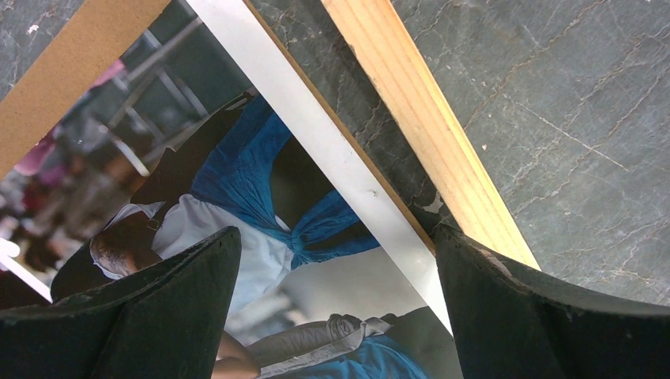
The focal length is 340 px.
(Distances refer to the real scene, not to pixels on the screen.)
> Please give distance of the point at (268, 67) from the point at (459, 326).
11.4cm or so.
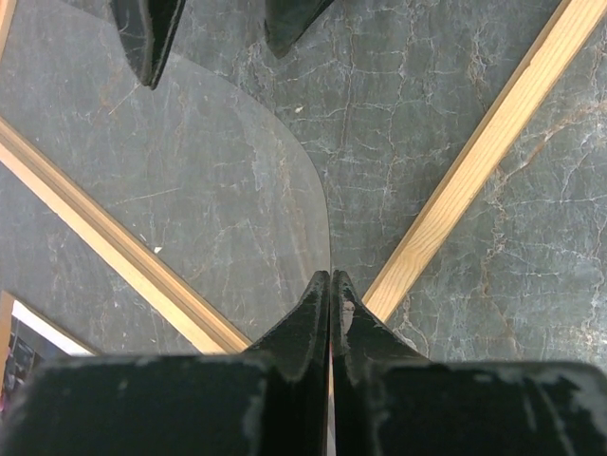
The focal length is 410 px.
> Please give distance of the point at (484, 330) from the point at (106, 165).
30.9cm or so.
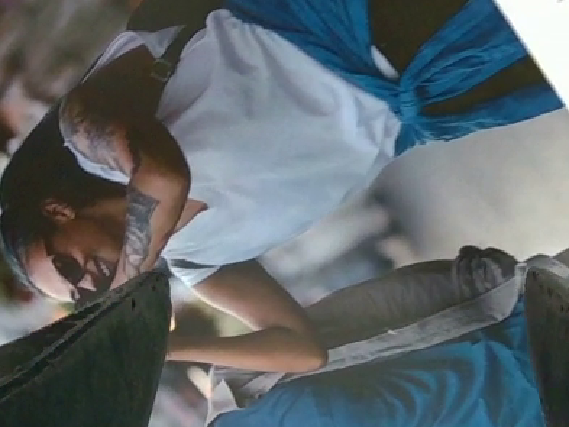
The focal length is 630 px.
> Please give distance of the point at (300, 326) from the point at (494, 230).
6.6cm or so.
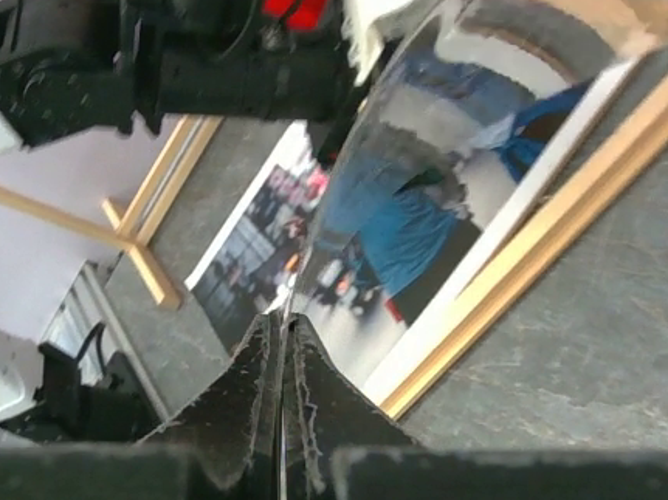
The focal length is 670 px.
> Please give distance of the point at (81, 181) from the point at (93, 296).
15.6cm or so.
